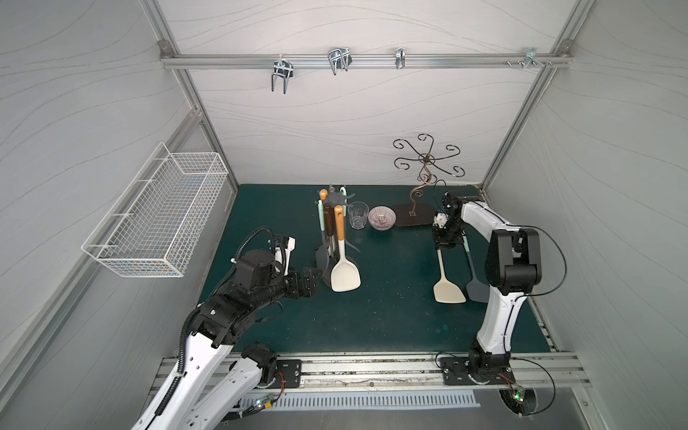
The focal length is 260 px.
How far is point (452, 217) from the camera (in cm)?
79.5
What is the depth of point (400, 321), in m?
0.85
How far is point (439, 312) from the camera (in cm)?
86.4
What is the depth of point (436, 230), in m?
0.91
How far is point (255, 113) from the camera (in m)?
0.97
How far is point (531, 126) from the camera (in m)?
0.97
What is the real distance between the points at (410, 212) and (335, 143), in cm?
43.2
